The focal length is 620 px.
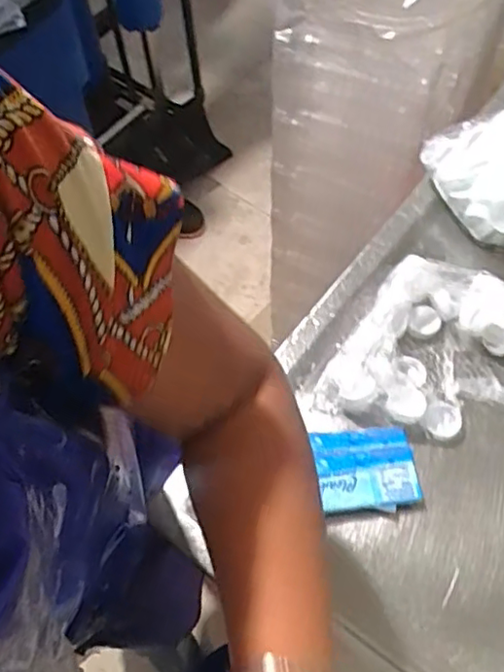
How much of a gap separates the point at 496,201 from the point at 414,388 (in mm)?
206

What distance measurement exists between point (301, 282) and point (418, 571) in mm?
817

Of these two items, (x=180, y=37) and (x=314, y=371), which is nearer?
(x=314, y=371)

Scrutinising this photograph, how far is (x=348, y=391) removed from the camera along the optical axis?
540 mm

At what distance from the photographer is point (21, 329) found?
0.779 ft

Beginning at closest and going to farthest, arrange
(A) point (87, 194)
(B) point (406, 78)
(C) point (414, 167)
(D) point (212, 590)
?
1. (A) point (87, 194)
2. (B) point (406, 78)
3. (C) point (414, 167)
4. (D) point (212, 590)

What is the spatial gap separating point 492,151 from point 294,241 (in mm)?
520

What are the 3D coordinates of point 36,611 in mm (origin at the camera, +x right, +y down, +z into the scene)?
(-92, 117, 253)

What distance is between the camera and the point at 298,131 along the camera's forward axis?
37.37 inches

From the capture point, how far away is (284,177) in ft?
3.35

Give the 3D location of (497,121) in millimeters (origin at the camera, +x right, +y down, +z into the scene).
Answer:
(239, -208, 632)

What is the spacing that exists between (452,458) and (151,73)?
62.05 inches

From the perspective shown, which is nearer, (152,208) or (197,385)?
(152,208)

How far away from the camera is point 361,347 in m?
0.56

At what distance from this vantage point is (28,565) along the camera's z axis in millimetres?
239

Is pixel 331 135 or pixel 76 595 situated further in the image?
pixel 331 135

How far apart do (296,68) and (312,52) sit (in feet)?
0.18

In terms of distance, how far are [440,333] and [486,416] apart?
86mm

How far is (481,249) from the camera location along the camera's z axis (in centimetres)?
65.3

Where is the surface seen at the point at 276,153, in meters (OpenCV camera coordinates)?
(0.038, -0.280, 0.985)

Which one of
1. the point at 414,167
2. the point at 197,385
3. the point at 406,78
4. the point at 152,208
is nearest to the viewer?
the point at 152,208

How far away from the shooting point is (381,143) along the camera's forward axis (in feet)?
2.95

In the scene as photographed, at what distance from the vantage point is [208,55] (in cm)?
236.3
